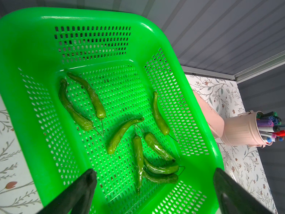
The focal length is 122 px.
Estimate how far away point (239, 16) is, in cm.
28.7
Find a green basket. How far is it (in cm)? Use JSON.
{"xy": [27, 34], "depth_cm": 15.4}
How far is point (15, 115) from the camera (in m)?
0.122
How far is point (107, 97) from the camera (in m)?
0.264
